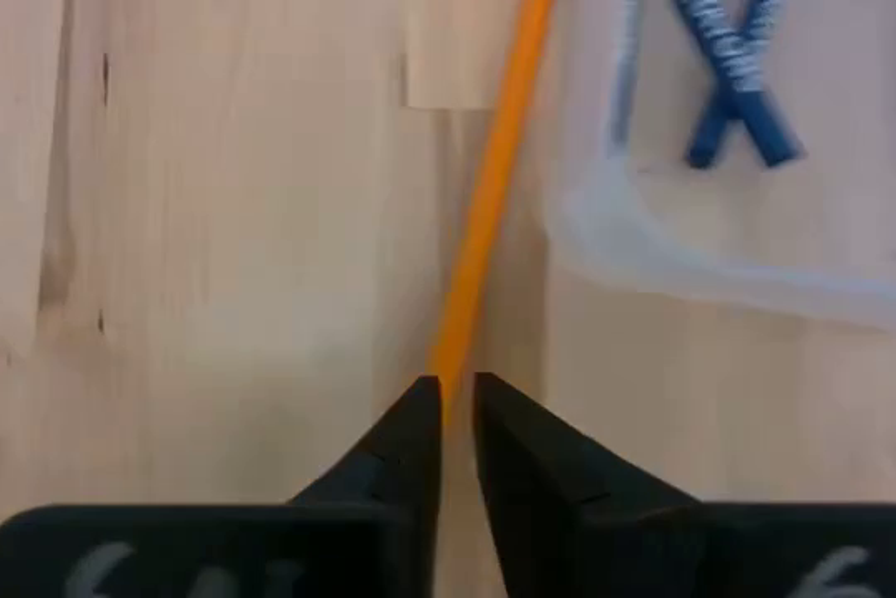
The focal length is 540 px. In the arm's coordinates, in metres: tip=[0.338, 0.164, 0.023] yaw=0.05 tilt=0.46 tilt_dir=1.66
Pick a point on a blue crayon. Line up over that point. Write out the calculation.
Blue crayon: pixel (732, 57)
Going straight down, the gripper lands at: (446, 392)
Gap right in the picture ~ 0.069 m
Gap up in the picture ~ 0.080 m
Picture right, in the arm's axes = (cos(yaw), sin(yaw)) = (cos(0.05), sin(0.05)) = (0.999, 0.050)
Picture up, in the arm's axes = (-sin(yaw), cos(yaw)) = (-0.050, 0.999)
Move = gap right * picture right + gap up * picture up = 0.069 * (0.999, 0.050) + 0.080 * (-0.050, 0.999) = (0.065, 0.083) m
Goal = tip + move = (0.338, 0.164) + (0.065, 0.083) = (0.403, 0.247) m
Distance to move = sqrt(0.065**2 + 0.083**2) = 0.105 m
Lined up before moving (within 0.02 m)? 0.105 >= 0.02, so no
